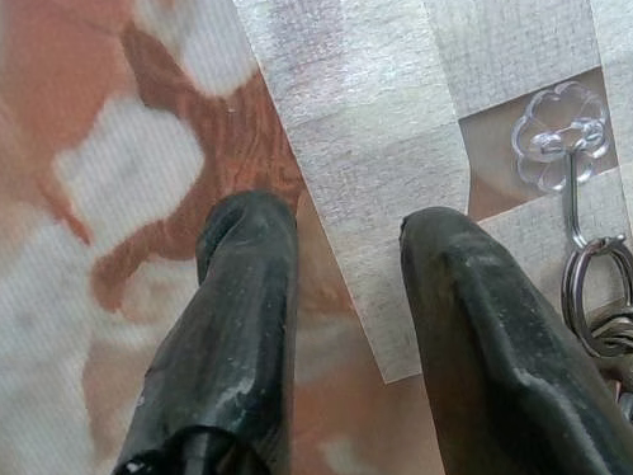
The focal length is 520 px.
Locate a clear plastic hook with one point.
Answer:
(562,145)

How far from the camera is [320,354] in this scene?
12.1 centimetres

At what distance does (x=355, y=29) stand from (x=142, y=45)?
43 mm

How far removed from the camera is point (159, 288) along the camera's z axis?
0.12 meters

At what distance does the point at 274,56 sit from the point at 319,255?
0.143 feet

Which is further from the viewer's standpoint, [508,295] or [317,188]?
[317,188]

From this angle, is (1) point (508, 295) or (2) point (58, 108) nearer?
(1) point (508, 295)

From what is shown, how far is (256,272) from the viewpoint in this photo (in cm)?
8.4

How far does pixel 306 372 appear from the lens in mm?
122

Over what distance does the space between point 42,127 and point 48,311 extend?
4.0cm

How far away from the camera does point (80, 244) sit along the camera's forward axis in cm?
11.2

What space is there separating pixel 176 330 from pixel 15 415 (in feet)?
0.25

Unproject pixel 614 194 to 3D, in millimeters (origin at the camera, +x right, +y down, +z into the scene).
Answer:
(69, -10, 116)

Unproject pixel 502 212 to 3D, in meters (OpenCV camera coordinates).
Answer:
(0.043, -0.006, 0.116)

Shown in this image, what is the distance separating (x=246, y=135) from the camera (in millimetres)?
111

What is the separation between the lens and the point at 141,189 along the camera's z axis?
0.11m

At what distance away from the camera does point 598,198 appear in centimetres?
11.6
